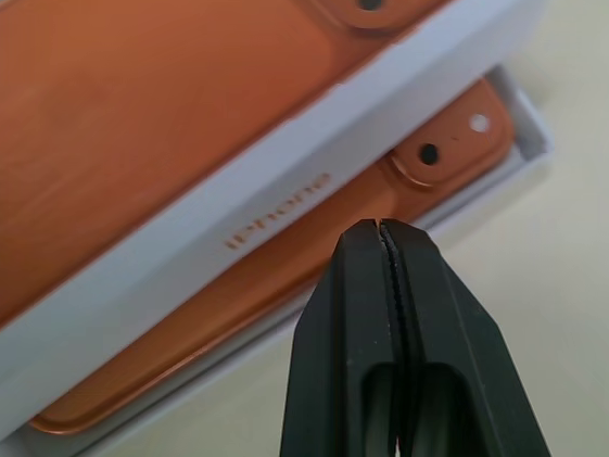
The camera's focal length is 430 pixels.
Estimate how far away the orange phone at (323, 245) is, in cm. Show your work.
Real size ≈ 14.7 cm
Opposite edges: (77, 431), (504, 110)
Size in the image = √((504 − 77)² + (431 − 110)²) = 534 px
Distance from the camera = focal length × real size ÷ size in the image = 430 × 14.7 ÷ 534 = 11.8 cm
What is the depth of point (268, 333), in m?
0.121
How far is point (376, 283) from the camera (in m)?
0.068
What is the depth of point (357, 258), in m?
0.073
